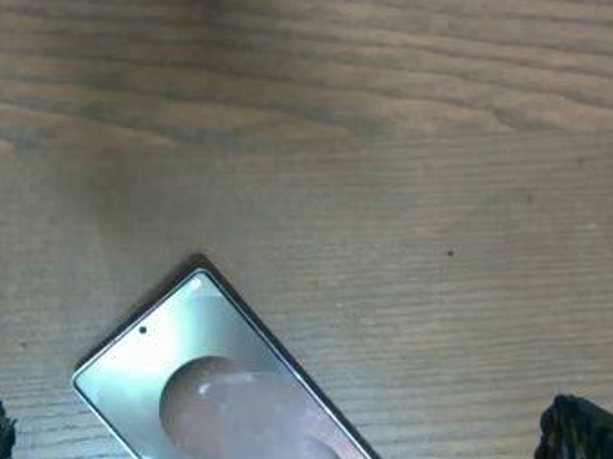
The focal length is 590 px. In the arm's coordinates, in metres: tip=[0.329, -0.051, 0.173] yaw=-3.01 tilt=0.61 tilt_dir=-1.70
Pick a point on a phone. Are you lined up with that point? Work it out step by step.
Phone: at (192, 384)
Going straight down, the gripper lands at: (208, 348)
Gap right in the image ≈ -0.006 m
Gap up in the image ≈ -0.015 m
Image right, in the arm's axes = (cos(yaw), sin(yaw)) = (cos(-3.01), sin(-3.01)) = (-0.991, -0.131)
Image up, in the arm's axes = (-sin(yaw), cos(yaw)) = (0.131, -0.991)
Move = gap right × image right + gap up × image up = -0.006 × (-0.991, -0.131) + (-0.015) × (0.131, -0.991) = (0.004, 0.016) m
New position = tip + move = (0.329, -0.051) + (0.004, 0.016) = (0.333, -0.035) m
Distance to move = √(0.004² + 0.016²) = 0.016 m
Lined up (within 0.02 m)? 0.016 < 0.02, so yes
